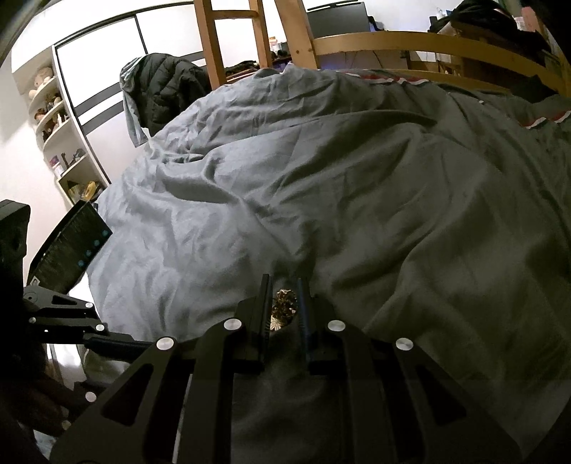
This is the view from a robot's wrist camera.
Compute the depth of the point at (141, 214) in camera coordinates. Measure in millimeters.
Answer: 253 millimeters.
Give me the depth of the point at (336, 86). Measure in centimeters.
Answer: 25.9 centimeters.
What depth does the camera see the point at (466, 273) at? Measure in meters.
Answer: 0.086 meters.
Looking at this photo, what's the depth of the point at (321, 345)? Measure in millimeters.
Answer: 73 millimeters.
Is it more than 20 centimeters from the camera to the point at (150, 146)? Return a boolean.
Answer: True
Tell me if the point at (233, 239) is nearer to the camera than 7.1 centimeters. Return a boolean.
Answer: False
